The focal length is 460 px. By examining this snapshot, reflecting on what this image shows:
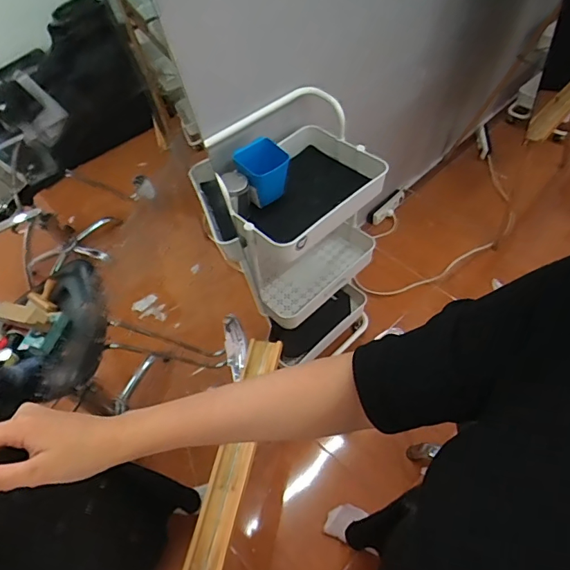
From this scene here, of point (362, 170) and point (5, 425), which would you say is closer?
point (5, 425)

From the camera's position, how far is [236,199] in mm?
1120

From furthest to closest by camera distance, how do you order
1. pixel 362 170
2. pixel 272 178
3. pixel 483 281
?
pixel 483 281, pixel 362 170, pixel 272 178

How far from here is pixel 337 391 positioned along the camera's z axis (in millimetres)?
454

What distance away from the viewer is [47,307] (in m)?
1.455

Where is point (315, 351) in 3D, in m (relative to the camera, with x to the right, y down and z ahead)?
(0.107, 0.234, 1.639)

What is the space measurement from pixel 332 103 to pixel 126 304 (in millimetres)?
1616

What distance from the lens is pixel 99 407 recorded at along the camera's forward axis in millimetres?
1707

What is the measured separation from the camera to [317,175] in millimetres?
1284

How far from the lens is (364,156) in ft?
4.077

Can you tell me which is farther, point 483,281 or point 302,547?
point 483,281

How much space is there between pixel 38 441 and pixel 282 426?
8.25 inches

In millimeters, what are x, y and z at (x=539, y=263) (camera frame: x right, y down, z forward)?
(1154, -99, 2100)

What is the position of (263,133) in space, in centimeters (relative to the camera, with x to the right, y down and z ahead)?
(-5.6, -40.2, 123.2)

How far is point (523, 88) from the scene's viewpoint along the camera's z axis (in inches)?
91.44

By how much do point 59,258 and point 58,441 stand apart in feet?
8.217

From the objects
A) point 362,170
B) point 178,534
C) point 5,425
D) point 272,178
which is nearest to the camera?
point 5,425

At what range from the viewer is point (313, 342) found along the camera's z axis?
1.648m

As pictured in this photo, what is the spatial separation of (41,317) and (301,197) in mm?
825

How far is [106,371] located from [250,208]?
4.253ft

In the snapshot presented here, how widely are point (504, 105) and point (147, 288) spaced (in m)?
2.134

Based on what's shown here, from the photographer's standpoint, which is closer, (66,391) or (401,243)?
(66,391)

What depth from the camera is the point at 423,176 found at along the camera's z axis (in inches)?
92.59
